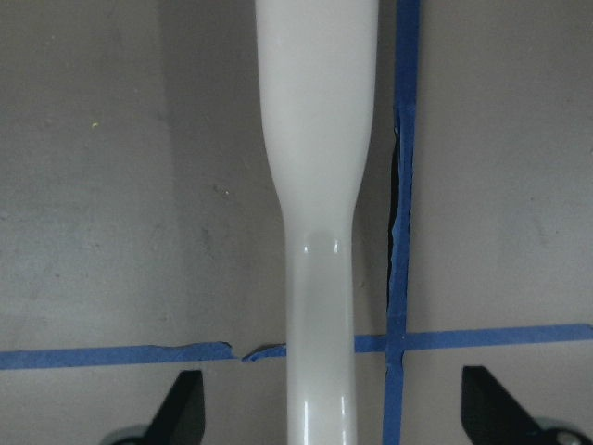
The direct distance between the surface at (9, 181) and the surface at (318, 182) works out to 14.4 centimeters.
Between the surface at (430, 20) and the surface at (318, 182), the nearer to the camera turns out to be the surface at (318, 182).
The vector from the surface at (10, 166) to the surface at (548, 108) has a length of 24.4 centimeters.
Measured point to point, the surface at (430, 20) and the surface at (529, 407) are 21.1 centimeters apart.
